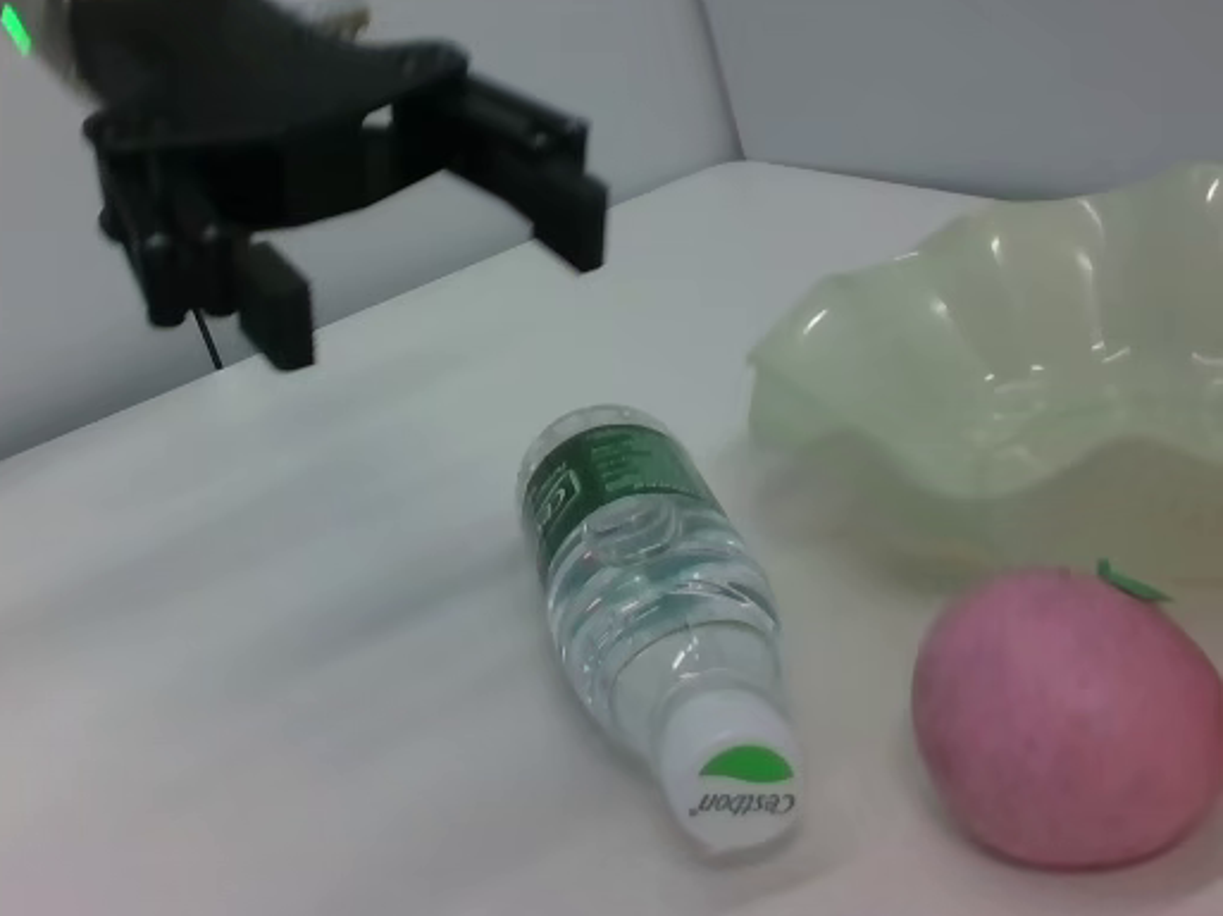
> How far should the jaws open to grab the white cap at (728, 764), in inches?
1.2 inches
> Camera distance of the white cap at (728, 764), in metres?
0.316 metres
